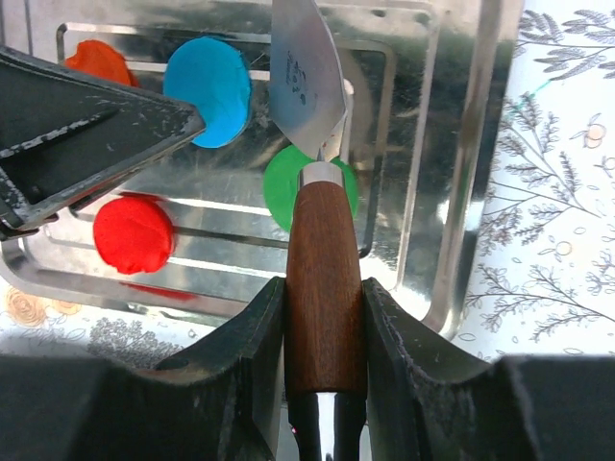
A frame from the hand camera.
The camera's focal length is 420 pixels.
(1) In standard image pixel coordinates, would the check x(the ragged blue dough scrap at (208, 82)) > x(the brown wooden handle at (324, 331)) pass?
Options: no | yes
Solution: no
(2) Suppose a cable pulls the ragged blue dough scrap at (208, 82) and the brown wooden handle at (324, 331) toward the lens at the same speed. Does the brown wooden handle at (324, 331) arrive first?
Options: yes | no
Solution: yes
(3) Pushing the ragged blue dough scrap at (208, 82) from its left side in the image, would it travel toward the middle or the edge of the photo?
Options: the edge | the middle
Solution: the middle
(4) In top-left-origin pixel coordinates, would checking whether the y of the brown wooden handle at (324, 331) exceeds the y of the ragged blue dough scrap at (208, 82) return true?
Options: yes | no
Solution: yes
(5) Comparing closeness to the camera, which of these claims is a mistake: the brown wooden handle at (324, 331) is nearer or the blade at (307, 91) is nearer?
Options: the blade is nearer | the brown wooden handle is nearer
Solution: the blade is nearer
